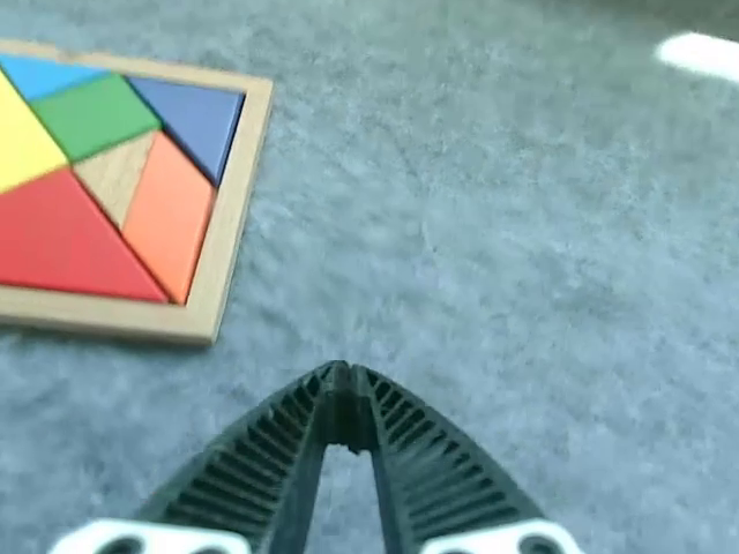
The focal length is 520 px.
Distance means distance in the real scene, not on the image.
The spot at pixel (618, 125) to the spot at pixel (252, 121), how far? about 0.170 m
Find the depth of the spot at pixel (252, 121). about 0.207 m
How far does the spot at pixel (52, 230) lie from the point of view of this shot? about 0.170 m
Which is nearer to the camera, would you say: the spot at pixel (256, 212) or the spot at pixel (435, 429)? the spot at pixel (435, 429)
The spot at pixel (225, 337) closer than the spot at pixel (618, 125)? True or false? true
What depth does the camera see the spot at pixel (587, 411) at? about 0.178 m
